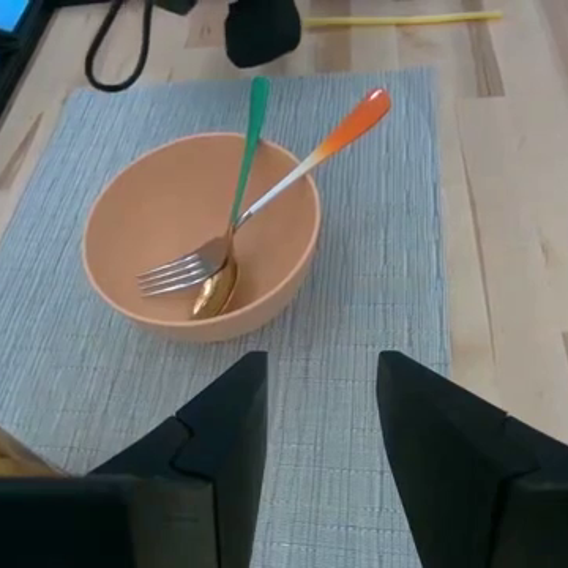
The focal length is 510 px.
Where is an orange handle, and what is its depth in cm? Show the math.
Pixel: (373, 108)
Endpoints: (322, 158), (387, 93)
Apparent size = √((387 − 322)² + (158 − 93)²) = 92 px
Actual size ≈ 5.2 cm
Distance from the camera = focal length × actual size ÷ apparent size = 510 × 5.2 ÷ 92 = 28.8 cm
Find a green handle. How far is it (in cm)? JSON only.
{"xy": [261, 108], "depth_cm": 33.9}
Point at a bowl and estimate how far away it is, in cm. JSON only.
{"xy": [161, 205], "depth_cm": 36.1}
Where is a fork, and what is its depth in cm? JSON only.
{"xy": [186, 270], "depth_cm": 35.0}
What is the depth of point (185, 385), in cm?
33.3
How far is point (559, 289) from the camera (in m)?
0.333
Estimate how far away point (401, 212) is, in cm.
38.4
